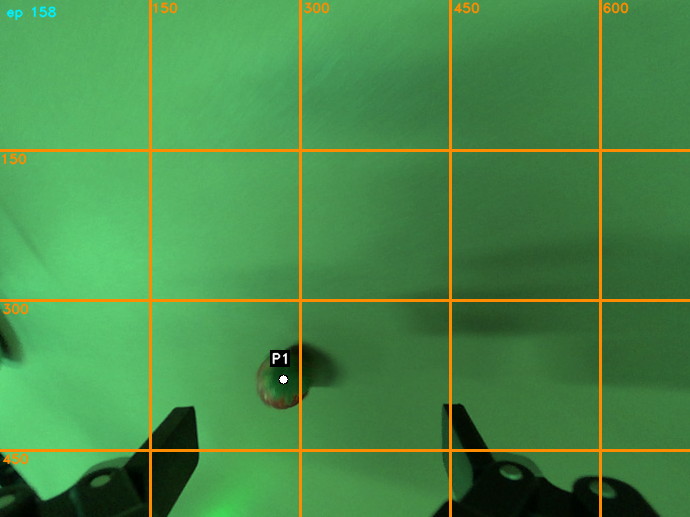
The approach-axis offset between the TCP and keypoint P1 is 6 cm.
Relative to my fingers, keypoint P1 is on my left.
